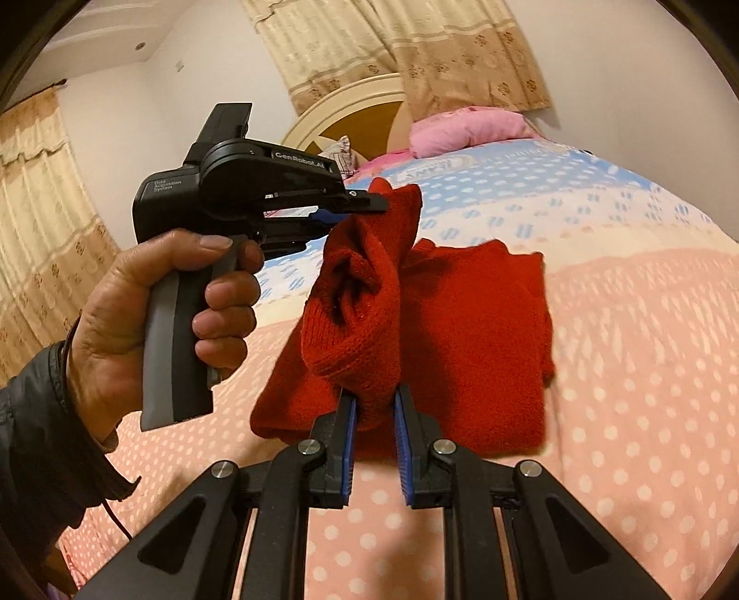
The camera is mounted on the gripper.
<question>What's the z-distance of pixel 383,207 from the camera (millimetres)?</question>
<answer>194 millimeters</answer>
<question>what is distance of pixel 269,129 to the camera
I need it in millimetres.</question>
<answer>1636 millimeters</answer>
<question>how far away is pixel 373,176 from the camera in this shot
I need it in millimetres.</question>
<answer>1115 millimeters</answer>
